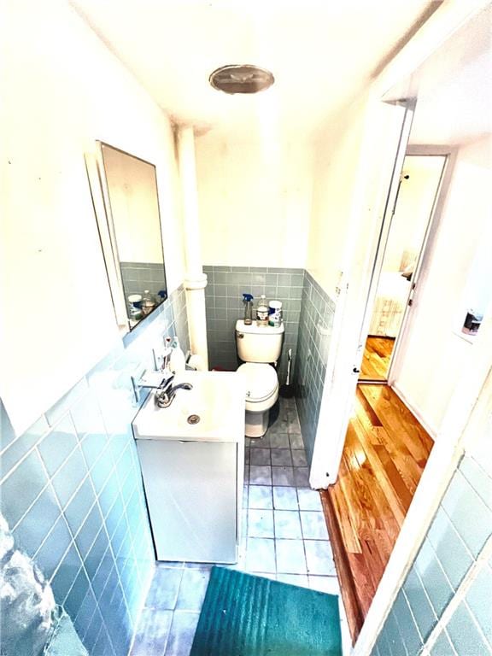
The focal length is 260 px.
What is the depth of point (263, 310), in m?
2.08
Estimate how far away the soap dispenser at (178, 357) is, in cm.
131.2
